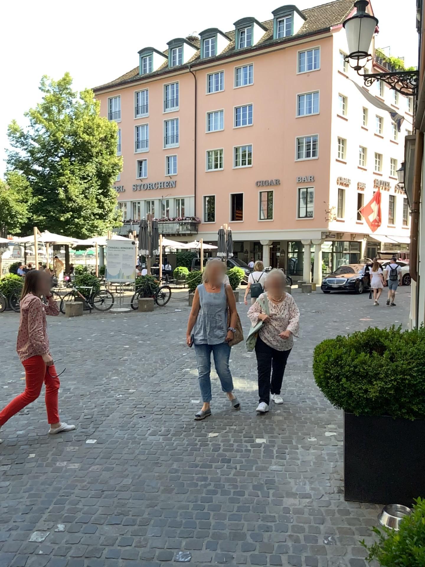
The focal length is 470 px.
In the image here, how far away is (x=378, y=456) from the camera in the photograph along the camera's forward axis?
10.3ft

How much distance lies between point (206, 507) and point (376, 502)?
1114mm

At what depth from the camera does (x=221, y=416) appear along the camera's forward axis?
488cm

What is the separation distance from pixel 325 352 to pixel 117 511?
1759mm

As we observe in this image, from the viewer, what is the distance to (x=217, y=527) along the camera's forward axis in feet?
9.40

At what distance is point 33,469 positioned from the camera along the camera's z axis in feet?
12.1

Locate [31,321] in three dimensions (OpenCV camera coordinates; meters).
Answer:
(-1.67, 0.36, 4.34)

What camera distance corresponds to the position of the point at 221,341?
489 centimetres

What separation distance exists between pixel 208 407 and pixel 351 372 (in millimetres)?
2015

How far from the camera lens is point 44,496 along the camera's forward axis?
10.7 ft

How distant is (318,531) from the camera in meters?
2.80

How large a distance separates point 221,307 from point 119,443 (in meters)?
1.60

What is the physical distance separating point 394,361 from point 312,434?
1634 mm

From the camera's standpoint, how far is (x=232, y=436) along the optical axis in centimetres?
434

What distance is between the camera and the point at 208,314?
484cm

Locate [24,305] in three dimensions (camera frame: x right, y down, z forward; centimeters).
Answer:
(-173, 22, 432)

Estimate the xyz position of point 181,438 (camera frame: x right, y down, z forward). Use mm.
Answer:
(-290, 1422, 4293)
